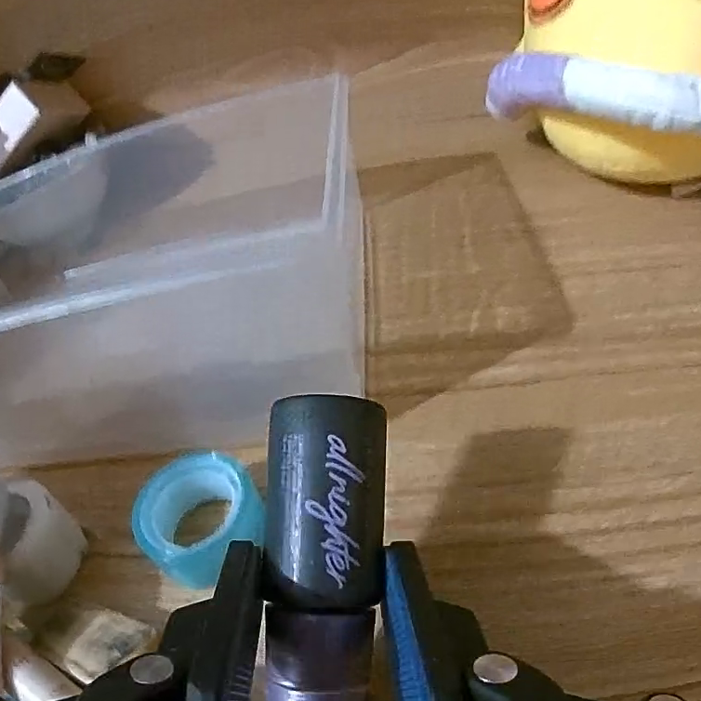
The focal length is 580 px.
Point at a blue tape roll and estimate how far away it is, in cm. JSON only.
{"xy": [198, 479], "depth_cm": 17.4}
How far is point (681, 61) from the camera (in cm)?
16.2
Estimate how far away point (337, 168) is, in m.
0.159
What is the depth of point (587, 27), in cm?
18.1
